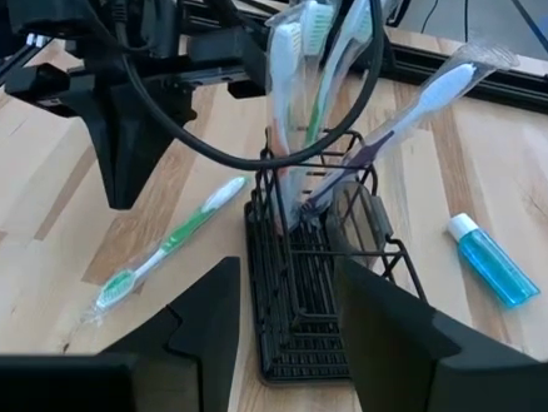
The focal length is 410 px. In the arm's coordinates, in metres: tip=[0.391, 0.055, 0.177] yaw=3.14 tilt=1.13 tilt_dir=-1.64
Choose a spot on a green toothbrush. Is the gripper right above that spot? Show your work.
Green toothbrush: at (167, 248)
Spot straight below the gripper: below the image
Error right in the image: about -0.053 m
Error up in the image: about 0.142 m
Image right, in the arm's axes = (cos(yaw), sin(yaw)) = (cos(3.14), sin(3.14)) = (-1.000, 0.002)
Image up, in the arm's axes = (-sin(yaw), cos(yaw)) = (-0.002, -1.000)
Move = error right * image right + error up * image up = -0.053 * (-1.000, 0.002) + 0.142 * (-0.002, -1.000) = (0.053, -0.142) m
Target = tip + move = (0.391, 0.055) + (0.053, -0.142) = (0.444, -0.087) m
Distance to move = sqrt(0.053^2 + (-0.142)^2) = 0.152 m
Lined up (within 0.02 m)? 0.152 >= 0.02, so no
